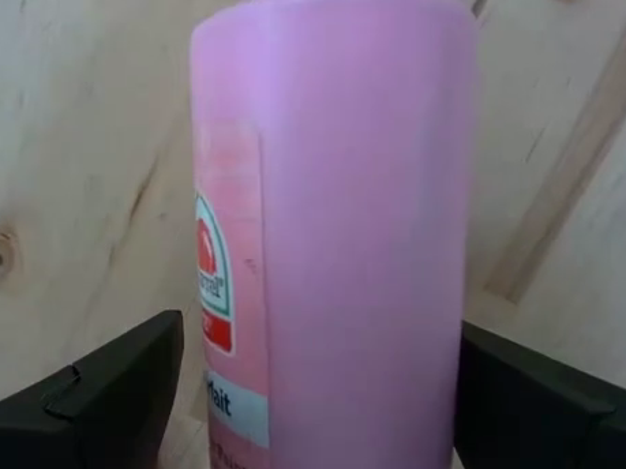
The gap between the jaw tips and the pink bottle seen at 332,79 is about 6.4 centimeters.
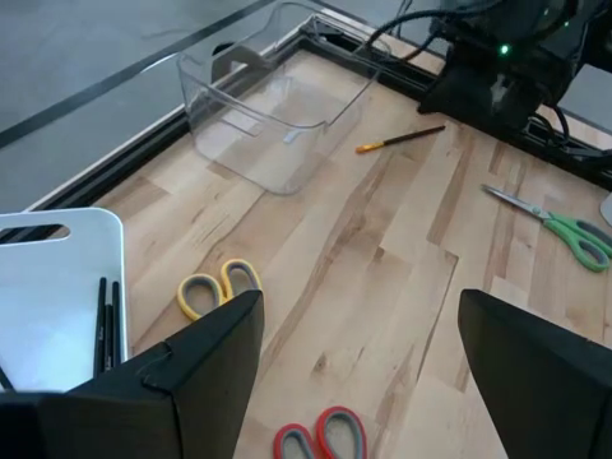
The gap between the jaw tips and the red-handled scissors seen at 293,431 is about 25.1 centimeters.
